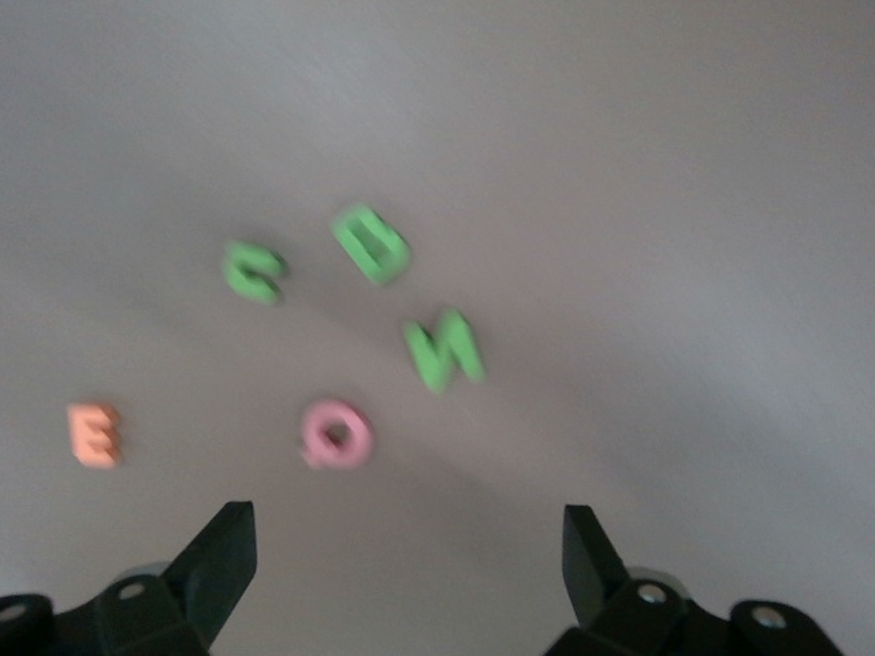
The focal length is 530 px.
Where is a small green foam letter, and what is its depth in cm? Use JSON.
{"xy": [454, 347], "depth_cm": 25.8}
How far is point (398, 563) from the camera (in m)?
0.296
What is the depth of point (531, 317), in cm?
26.0
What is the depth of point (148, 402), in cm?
28.2
